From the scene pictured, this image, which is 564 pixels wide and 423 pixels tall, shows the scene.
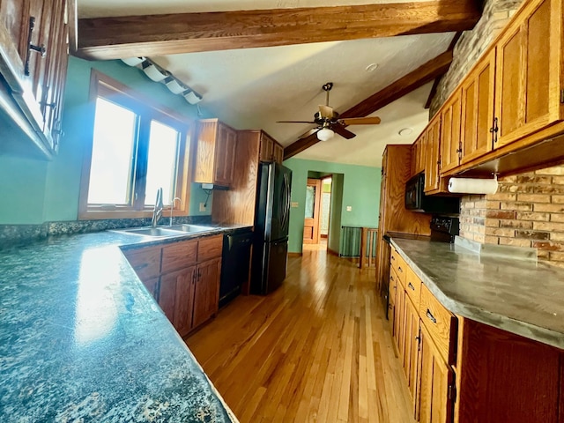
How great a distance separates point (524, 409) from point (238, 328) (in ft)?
6.83

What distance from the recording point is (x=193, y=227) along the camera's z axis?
9.01ft

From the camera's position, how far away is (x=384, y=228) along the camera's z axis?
3486 mm

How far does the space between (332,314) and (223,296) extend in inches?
50.6

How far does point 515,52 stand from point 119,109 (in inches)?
115

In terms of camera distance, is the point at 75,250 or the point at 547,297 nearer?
the point at 547,297

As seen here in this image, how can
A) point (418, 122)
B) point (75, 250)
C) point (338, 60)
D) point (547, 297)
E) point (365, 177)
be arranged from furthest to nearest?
point (365, 177) > point (418, 122) > point (338, 60) > point (75, 250) > point (547, 297)

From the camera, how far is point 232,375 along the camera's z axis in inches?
68.0

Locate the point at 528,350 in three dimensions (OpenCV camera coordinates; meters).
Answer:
(0.78, 0.44, 0.77)

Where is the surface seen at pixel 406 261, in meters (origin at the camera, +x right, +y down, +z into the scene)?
(0.87, 0.35, 1.70)

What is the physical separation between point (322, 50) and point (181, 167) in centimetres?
214

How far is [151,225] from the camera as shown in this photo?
255cm

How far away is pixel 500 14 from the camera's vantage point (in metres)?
1.86

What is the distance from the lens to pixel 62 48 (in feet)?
4.06

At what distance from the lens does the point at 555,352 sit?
75cm

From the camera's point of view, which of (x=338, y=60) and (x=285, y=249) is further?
(x=285, y=249)

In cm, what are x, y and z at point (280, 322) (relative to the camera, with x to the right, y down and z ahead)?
(-1, 117, 255)

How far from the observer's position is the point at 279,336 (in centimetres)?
229

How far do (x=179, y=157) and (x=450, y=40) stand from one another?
3.59 m

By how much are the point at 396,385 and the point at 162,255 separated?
75.7 inches

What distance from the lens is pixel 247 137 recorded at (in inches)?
134

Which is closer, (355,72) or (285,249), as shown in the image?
(355,72)

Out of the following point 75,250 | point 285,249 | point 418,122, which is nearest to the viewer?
point 75,250
